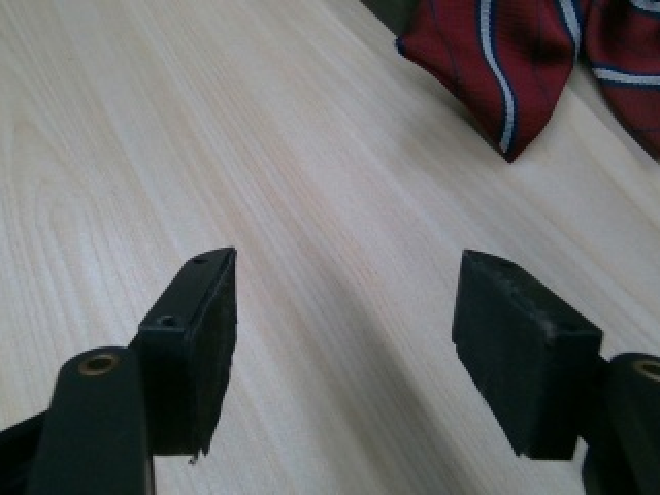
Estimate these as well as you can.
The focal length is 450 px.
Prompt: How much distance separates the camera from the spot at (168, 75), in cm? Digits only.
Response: 19.3

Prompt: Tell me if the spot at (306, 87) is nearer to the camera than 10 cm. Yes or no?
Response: No.

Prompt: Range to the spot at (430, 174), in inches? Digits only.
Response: 6.6

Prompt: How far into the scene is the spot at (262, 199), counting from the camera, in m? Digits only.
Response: 0.169

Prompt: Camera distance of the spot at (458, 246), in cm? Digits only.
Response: 15.8

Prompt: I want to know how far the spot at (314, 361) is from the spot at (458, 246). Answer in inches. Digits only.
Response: 2.5

